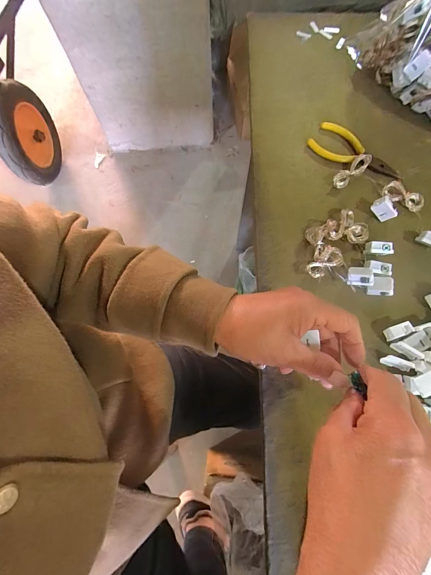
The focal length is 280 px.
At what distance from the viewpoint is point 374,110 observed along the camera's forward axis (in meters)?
0.39

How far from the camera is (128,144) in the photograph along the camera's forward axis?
116.7 centimetres

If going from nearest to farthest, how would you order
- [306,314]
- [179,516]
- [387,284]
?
1. [306,314]
2. [387,284]
3. [179,516]

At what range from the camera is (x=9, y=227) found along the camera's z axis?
210 millimetres

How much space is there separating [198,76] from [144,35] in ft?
0.63

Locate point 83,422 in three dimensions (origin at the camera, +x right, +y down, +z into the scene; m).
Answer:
(-0.094, 0.097, 0.199)

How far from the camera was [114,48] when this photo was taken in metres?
0.81

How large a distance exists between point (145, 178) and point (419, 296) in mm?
1102

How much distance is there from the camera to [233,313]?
0.23 meters

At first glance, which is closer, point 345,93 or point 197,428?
point 345,93

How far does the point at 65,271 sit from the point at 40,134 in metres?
1.04

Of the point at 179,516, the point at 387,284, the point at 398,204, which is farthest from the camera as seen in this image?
the point at 179,516

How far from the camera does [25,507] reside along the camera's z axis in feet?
0.55

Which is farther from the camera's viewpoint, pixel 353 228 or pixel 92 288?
pixel 353 228

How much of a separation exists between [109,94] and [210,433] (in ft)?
3.95

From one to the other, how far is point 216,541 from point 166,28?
126.9 cm

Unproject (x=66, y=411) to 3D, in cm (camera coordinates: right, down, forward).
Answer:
(-10.2, 8.4, 18.9)

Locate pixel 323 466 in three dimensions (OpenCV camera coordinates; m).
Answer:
(0.066, 0.110, 0.170)

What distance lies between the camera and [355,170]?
0.35 meters

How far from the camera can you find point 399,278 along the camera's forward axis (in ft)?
1.07

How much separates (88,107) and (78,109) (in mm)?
44

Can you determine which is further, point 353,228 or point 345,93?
point 345,93

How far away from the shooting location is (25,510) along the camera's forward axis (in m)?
0.17
